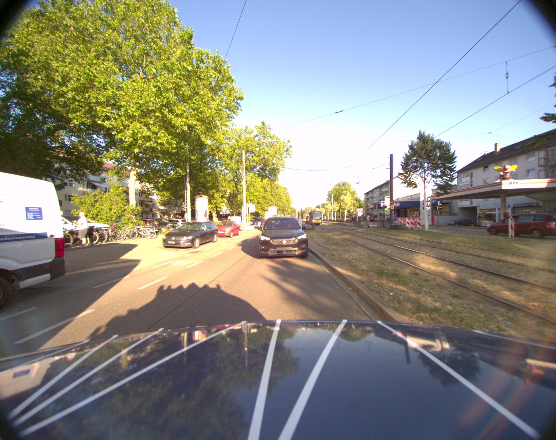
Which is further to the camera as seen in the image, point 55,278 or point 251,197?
point 251,197

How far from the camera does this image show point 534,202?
29797mm

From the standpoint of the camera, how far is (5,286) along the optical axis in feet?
11.9

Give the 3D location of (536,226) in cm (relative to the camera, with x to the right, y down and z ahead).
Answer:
(1619, 27, 1226)

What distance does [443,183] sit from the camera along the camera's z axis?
49.0 ft

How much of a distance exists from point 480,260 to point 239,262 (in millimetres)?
8596

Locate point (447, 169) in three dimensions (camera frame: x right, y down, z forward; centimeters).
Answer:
(1230, -385, 1427)

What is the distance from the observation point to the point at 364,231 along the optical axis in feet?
68.3

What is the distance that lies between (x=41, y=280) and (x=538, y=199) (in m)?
49.7

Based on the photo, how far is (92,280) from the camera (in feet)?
18.6

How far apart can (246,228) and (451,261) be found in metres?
24.3

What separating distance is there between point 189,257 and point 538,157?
48897mm

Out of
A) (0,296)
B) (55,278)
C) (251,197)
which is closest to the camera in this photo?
(0,296)

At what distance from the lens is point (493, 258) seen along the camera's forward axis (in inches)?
276

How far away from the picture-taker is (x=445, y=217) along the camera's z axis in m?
44.9

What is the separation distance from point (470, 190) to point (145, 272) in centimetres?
3482

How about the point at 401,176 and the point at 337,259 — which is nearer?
the point at 337,259

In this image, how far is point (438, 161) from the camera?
14797 mm

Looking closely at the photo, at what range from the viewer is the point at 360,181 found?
2246cm

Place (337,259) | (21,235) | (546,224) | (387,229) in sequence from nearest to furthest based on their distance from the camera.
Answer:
(21,235) → (337,259) → (546,224) → (387,229)

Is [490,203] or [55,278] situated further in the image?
[490,203]

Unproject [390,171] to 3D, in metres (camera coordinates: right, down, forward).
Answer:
(12.59, -5.68, 22.01)

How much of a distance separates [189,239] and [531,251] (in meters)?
15.1
